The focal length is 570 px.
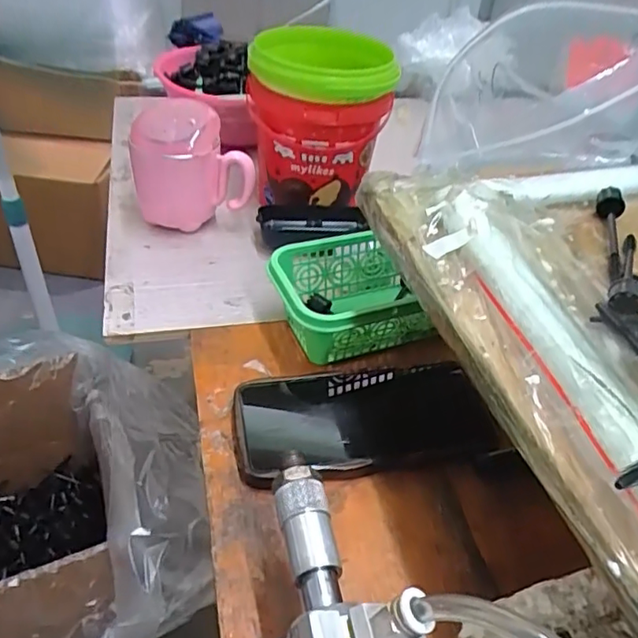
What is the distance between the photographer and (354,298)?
485mm

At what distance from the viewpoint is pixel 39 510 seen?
2.674 feet

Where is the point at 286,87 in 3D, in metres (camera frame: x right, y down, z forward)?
(-0.028, -0.198, 0.490)

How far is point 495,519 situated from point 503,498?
16 millimetres

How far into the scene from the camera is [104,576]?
58.4cm

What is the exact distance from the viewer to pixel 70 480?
0.848 m

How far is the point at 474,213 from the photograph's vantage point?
1.022 feet

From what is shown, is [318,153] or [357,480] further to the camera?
[318,153]

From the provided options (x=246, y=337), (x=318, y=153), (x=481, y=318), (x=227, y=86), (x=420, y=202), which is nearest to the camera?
(x=481, y=318)

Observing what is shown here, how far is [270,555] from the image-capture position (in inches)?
12.18

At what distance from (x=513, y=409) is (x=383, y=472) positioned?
0.470 feet

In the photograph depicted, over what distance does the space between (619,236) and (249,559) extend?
0.272 m

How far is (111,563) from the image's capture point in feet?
1.882

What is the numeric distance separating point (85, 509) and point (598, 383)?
80.0 cm

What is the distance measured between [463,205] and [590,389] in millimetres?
136

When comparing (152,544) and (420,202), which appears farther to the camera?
(152,544)

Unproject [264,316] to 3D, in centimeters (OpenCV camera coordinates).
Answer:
(-4.4, -0.2, 46.4)

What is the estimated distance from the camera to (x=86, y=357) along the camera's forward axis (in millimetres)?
768

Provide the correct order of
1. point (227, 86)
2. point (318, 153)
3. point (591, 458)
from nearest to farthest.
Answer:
point (591, 458) < point (318, 153) < point (227, 86)

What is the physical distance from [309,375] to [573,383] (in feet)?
0.670

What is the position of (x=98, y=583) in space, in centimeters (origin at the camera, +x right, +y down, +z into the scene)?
(-22.2, 26.7, 57.8)

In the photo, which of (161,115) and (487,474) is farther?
(161,115)

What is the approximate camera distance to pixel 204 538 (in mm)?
598
